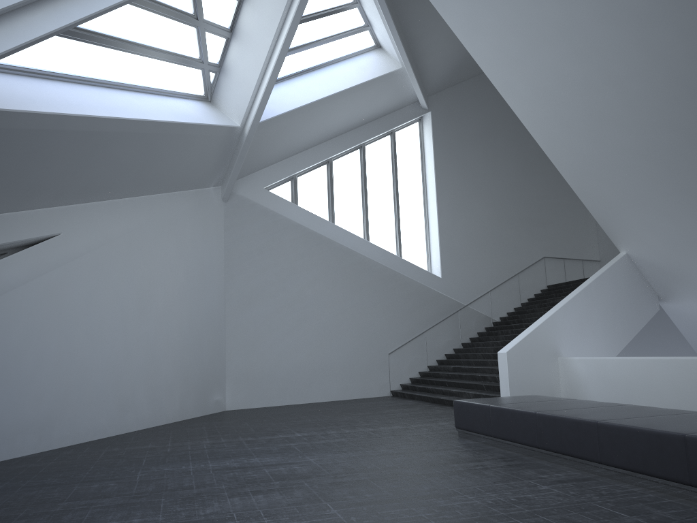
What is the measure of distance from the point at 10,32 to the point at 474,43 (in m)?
8.83

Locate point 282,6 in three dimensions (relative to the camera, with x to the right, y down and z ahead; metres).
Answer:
(-1.40, -5.37, 12.71)

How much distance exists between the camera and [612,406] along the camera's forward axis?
25.5ft

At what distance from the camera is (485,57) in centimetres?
1281

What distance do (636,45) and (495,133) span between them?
13.2m

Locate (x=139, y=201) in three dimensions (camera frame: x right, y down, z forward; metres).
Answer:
(-4.48, -1.28, 12.98)

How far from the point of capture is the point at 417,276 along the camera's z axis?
19693 millimetres

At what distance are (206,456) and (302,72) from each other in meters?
11.5

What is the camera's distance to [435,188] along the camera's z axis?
816 inches

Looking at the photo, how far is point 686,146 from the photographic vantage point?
10801 mm

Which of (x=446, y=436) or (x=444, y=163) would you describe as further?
(x=444, y=163)

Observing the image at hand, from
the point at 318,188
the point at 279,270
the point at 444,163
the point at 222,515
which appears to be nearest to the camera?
the point at 222,515

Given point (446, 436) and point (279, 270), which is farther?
point (279, 270)

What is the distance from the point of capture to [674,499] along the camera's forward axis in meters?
5.32

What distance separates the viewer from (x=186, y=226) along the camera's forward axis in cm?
1452

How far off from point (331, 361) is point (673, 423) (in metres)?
12.2

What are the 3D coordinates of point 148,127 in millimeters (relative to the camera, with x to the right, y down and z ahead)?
(-3799, -2548, 11439)

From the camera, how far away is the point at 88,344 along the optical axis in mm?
10917

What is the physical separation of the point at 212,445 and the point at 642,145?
378 inches

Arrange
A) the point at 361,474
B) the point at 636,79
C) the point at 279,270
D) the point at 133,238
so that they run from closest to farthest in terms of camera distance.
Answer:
the point at 361,474, the point at 636,79, the point at 133,238, the point at 279,270

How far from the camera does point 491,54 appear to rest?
12555mm

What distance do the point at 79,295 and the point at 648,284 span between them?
14365 mm

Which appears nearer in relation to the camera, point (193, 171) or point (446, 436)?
point (446, 436)
